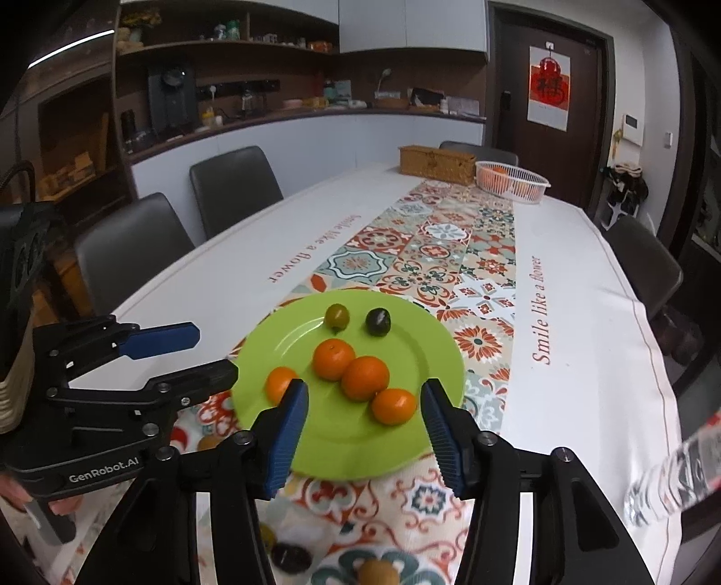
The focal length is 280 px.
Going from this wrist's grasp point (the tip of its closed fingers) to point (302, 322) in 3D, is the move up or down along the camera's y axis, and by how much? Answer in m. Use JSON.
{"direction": "up", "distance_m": 0.022}

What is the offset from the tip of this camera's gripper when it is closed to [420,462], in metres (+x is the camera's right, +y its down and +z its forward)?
(0.044, 0.086, 0.067)

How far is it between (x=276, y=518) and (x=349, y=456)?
7.9 cm

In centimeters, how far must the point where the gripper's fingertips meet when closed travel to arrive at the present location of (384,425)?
10.4

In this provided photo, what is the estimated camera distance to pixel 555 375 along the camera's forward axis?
9.84 inches

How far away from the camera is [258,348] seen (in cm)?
26.9

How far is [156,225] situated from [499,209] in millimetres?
1000

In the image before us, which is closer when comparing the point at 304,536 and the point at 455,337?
the point at 304,536

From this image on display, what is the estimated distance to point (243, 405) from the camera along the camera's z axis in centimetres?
21.6

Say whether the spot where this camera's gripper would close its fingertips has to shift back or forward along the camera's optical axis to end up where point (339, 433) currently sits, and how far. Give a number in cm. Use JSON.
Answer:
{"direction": "forward", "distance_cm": 8.3}

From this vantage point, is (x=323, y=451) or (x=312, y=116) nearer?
(x=323, y=451)

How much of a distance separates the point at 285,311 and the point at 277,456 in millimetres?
249

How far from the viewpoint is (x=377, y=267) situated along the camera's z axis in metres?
0.412

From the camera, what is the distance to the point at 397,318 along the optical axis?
30.4 centimetres

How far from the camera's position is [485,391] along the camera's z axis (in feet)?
0.801

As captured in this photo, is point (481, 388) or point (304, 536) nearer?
point (304, 536)

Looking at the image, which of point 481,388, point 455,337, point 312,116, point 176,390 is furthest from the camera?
point 312,116

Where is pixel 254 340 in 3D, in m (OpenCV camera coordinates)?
(-0.115, 0.032, 0.275)

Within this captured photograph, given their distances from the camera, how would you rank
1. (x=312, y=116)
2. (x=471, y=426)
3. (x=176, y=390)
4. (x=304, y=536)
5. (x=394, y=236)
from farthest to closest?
(x=312, y=116)
(x=394, y=236)
(x=304, y=536)
(x=176, y=390)
(x=471, y=426)

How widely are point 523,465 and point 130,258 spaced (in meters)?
0.934

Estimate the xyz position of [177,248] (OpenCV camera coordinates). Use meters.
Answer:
(-0.585, -0.193, 0.708)

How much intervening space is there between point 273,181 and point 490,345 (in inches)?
43.76

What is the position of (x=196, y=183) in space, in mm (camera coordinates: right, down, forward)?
(-610, -460, 797)

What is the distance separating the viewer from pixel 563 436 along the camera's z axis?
0.195 metres

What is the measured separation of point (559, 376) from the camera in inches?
9.77

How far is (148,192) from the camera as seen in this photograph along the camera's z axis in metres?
0.672

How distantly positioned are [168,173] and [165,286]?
64.8 centimetres
